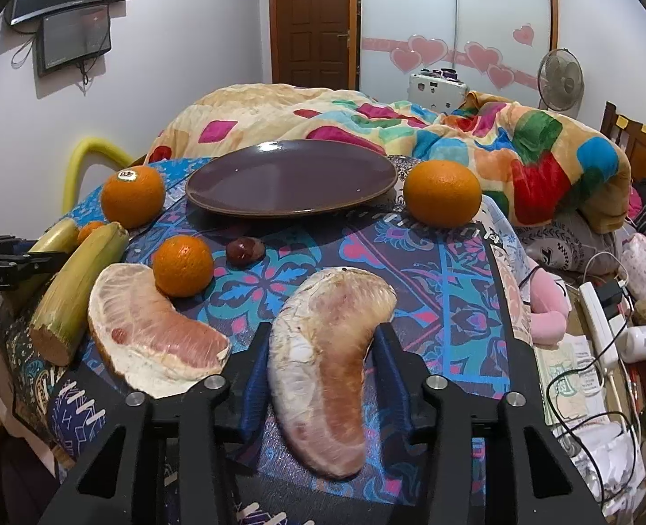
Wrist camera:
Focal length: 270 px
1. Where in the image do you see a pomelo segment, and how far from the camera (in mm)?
(x=326, y=365), 93 millimeters
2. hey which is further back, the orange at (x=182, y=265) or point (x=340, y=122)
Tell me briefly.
Point (x=340, y=122), I'd say.
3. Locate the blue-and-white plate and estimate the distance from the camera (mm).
I can't see the blue-and-white plate here.
